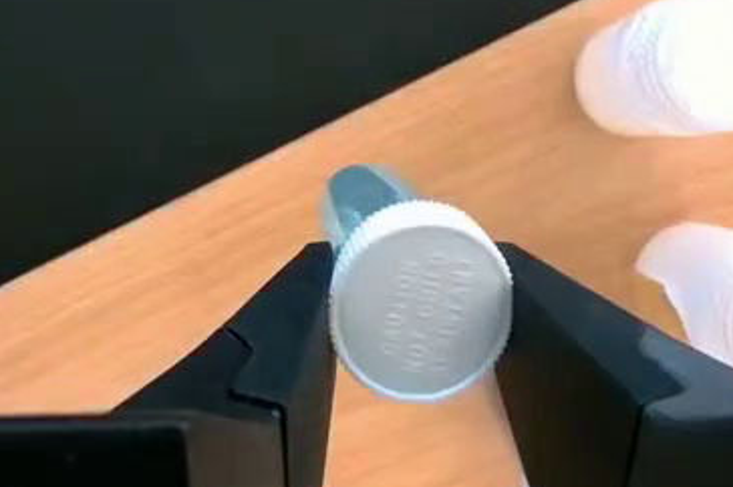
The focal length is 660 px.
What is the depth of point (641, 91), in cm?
15.2
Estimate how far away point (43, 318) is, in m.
0.202
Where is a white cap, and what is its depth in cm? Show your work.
Position in the image: (419, 314)
Edges: (420, 202), (420, 401)
Size in pixels = 401 - 202 = 199 px
True size ≈ 2.8 cm
Distance = focal length × true size / size in pixels = 660 × 2.8 / 199 = 9.3 cm
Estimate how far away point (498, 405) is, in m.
0.196
